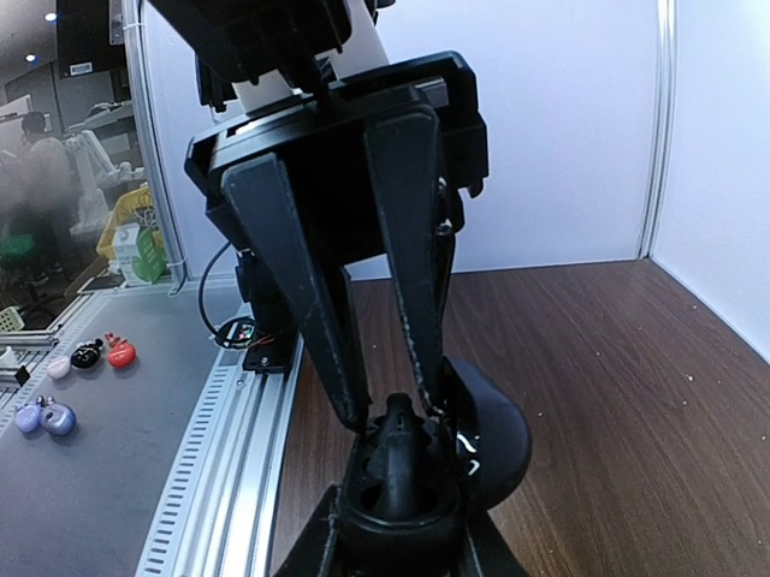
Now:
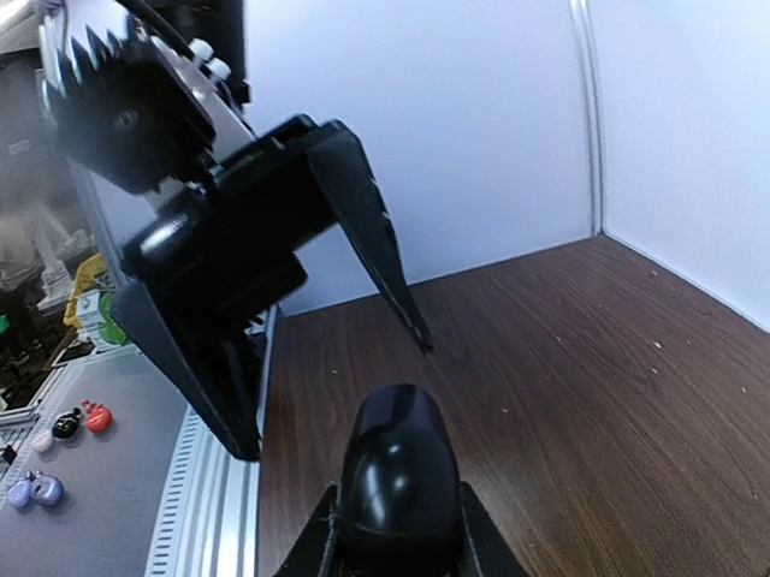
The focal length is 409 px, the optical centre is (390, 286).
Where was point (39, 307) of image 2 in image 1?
[71, 231]
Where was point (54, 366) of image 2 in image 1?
[80, 293]
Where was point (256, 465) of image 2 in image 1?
[284, 428]
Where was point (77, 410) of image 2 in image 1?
[99, 341]
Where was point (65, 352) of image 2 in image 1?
[92, 281]
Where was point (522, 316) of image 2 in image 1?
[565, 324]
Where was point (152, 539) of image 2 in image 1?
[164, 486]
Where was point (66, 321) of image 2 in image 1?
[99, 250]
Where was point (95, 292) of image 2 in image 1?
[135, 226]
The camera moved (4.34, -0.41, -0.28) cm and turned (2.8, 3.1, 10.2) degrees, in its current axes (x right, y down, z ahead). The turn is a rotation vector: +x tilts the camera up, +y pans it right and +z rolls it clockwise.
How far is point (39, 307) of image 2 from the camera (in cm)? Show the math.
In image 1: (71, 231)
Lens distortion: too large to triangulate
Estimated depth ≈ 102.3 cm
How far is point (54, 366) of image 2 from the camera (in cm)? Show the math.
In image 1: (80, 293)
Lens distortion: too large to triangulate
Estimated depth ≈ 72.8 cm
